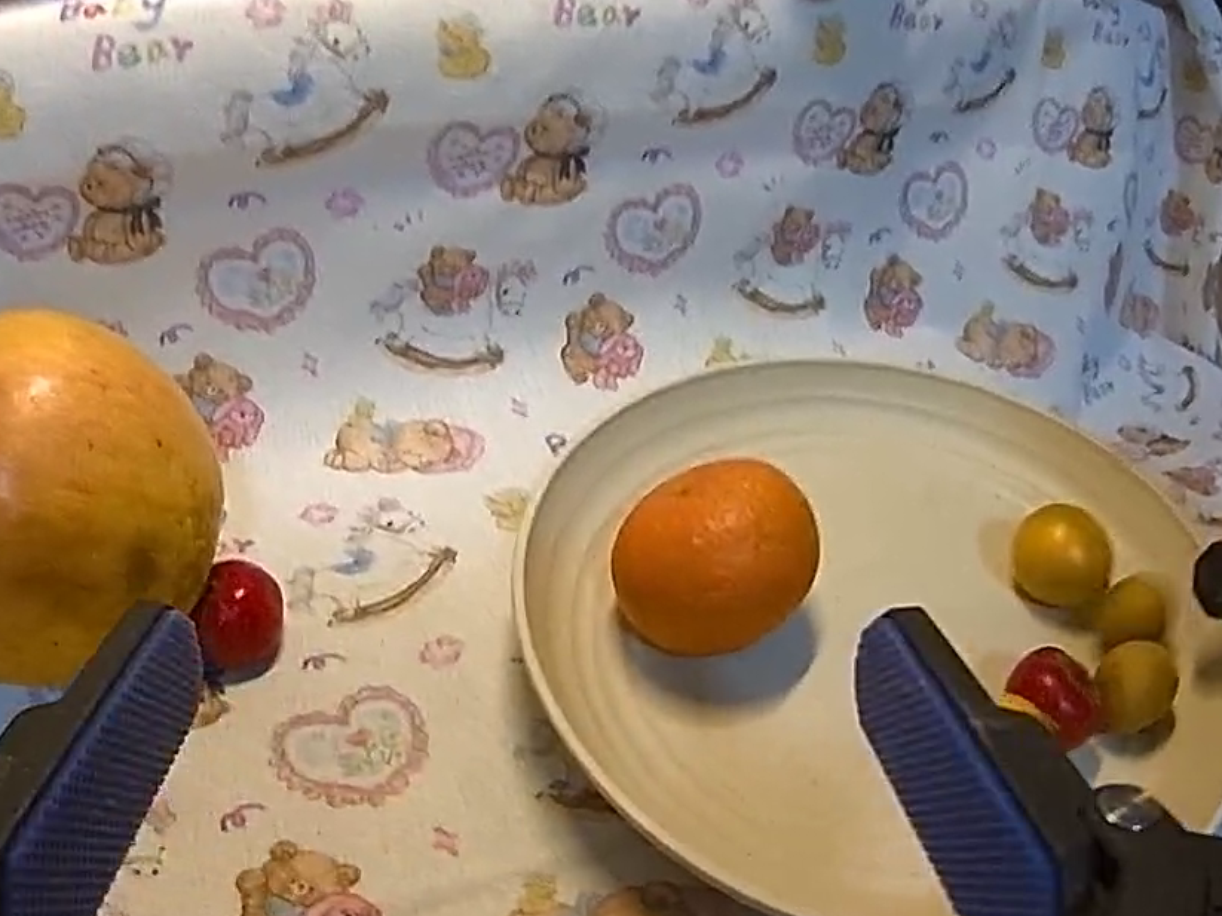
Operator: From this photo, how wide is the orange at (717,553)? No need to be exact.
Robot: 2 inches
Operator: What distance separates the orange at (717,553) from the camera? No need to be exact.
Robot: 8 inches
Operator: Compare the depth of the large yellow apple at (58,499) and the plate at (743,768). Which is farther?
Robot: the plate
